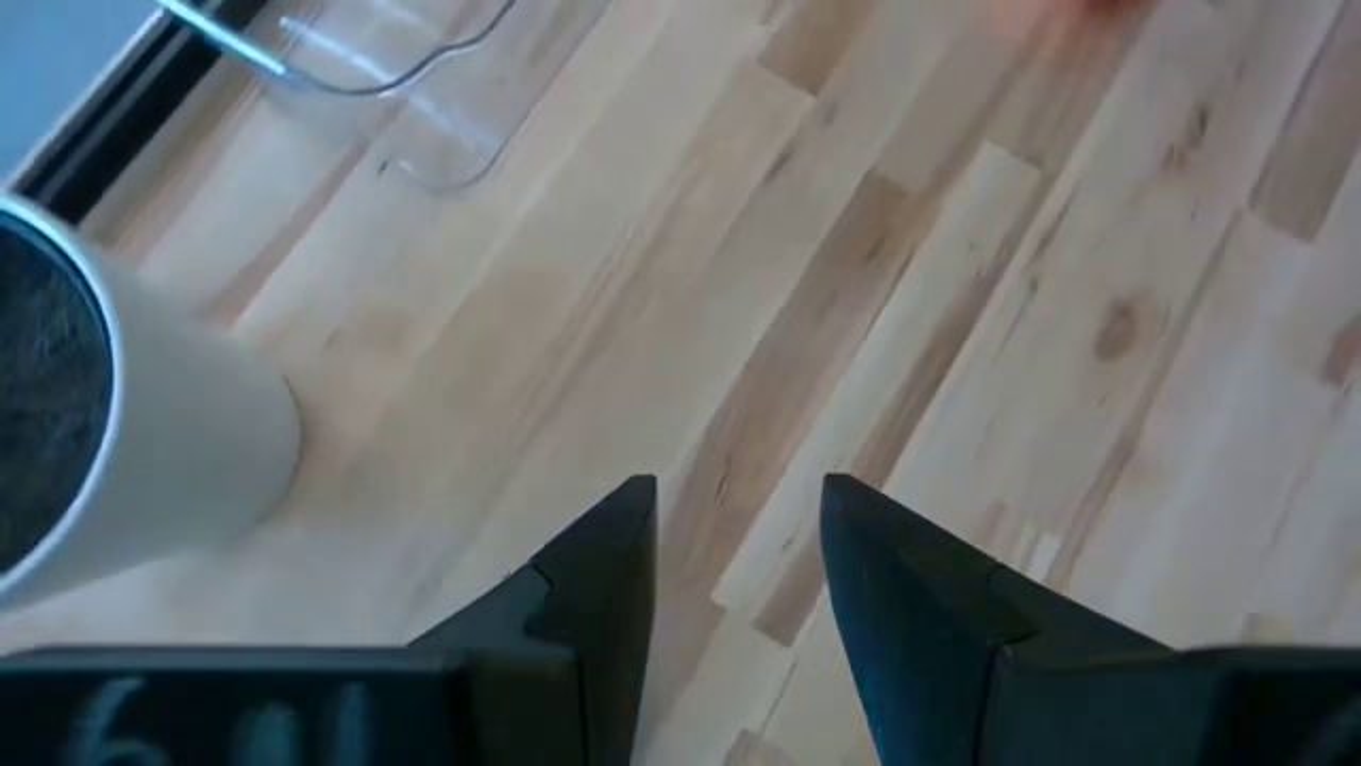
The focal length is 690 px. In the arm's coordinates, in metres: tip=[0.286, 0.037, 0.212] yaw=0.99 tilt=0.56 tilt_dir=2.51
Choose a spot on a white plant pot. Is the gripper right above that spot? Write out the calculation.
White plant pot: at (192, 469)
Spot straight below the gripper: (693, 528)
Gap right in the picture ≈ -0.177 m
Gap up in the picture ≈ 0.019 m
Picture right, in the arm's axes = (cos(yaw), sin(yaw)) = (cos(0.99), sin(0.99)) = (0.549, 0.836)
Picture up, in the arm's axes = (-sin(yaw), cos(yaw)) = (-0.836, 0.549)
Move = gap right · picture right + gap up · picture up = -0.177 · (0.549, 0.836) + 0.019 · (-0.836, 0.549) = (-0.113, -0.138) m
New position = tip + move = (0.286, 0.037) + (-0.113, -0.138) = (0.173, -0.101) m
Length of the move = √((-0.113)² + (-0.138)²) = 0.178 m
Lined up (within 0.02 m)? 0.178 ≥ 0.02, so no
